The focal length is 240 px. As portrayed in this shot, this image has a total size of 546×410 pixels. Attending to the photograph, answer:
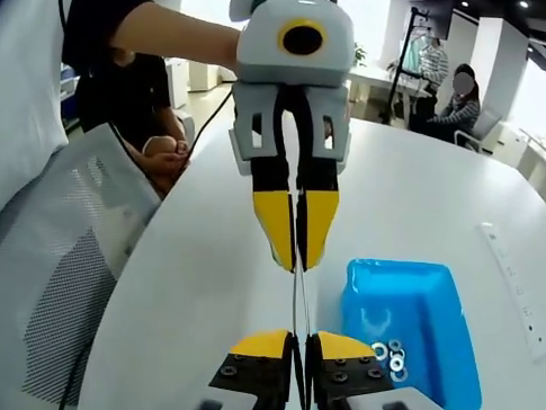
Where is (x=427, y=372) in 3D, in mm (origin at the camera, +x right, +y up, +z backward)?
(150, -167, -156)

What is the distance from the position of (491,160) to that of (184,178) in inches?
40.32

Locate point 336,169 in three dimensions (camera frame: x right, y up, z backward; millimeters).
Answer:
(39, 22, -143)

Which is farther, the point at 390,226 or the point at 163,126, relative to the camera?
the point at 163,126

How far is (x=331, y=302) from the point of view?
23.2 centimetres

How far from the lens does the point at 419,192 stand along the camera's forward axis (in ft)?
1.309

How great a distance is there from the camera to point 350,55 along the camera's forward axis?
12.4 centimetres

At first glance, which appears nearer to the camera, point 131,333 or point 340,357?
point 340,357

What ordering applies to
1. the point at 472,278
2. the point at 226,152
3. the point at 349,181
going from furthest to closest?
the point at 226,152 > the point at 349,181 > the point at 472,278

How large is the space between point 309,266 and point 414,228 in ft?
0.897

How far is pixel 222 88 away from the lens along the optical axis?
3.947m

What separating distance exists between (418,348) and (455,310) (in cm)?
5.7

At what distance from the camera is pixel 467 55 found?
2467 millimetres

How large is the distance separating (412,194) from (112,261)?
0.505 metres

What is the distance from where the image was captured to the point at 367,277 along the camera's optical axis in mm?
219

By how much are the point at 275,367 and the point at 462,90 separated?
2.306 m

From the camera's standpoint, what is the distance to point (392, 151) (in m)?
0.527

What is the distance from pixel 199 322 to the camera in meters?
0.211

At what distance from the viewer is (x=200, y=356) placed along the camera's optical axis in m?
0.183

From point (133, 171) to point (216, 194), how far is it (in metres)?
0.139

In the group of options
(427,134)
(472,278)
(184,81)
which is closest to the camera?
(472,278)

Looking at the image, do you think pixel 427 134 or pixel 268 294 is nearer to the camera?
pixel 268 294

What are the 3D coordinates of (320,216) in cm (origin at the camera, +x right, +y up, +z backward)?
(2.7, -0.7, -13.6)
